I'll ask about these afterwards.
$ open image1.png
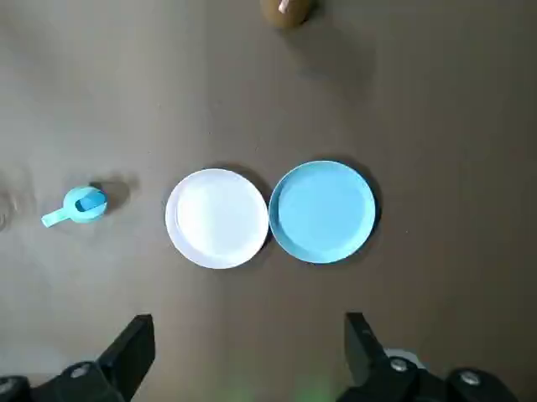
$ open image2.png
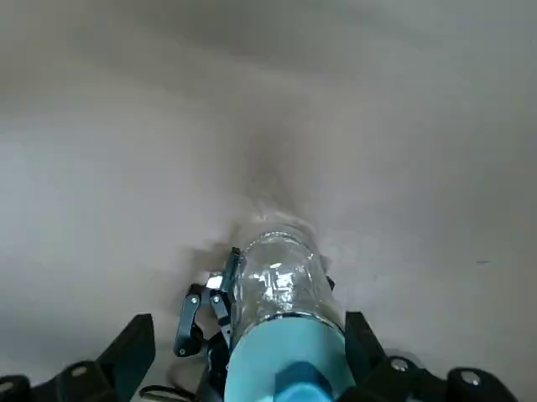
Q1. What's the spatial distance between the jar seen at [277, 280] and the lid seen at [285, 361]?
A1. 6.5 cm

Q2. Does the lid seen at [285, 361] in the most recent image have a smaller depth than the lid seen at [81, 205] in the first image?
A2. Yes

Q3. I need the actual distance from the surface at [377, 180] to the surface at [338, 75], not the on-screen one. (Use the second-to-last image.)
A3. 19.0 cm

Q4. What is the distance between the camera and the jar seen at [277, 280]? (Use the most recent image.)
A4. 19.9 cm

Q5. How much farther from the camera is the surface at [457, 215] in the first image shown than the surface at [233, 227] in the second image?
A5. 25.8 cm

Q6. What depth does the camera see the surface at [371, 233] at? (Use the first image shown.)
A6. 58.3 cm

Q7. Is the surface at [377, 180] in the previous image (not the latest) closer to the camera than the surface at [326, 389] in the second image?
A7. No

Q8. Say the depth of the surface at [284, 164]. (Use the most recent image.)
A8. 29.4 cm

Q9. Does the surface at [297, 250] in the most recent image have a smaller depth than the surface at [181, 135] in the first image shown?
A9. Yes

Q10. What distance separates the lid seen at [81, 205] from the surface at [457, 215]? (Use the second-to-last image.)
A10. 64.1 cm

